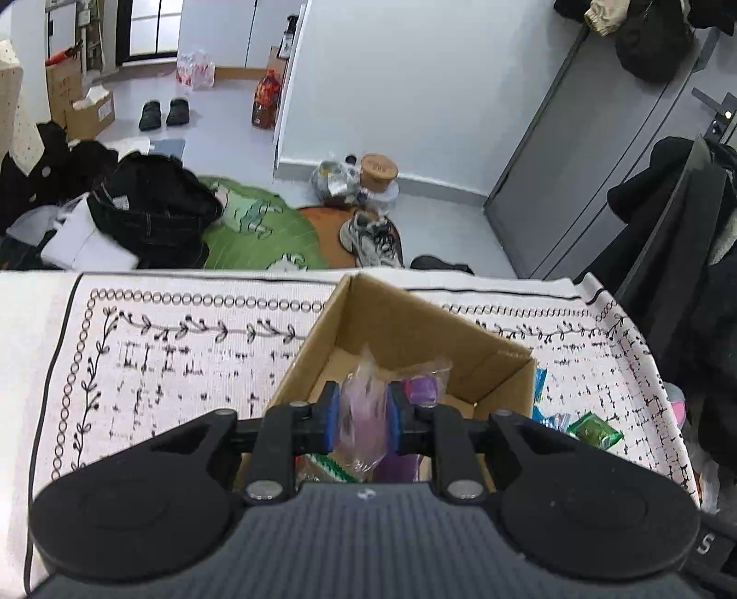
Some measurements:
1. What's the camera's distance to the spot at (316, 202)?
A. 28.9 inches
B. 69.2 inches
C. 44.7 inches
C
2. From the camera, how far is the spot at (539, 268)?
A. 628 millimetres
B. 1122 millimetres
B
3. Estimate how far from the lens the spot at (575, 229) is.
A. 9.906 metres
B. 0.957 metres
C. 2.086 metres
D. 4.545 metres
B
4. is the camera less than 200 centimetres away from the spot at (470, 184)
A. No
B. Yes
B
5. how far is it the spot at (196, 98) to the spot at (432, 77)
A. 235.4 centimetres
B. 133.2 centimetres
B
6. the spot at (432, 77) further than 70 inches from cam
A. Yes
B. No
B
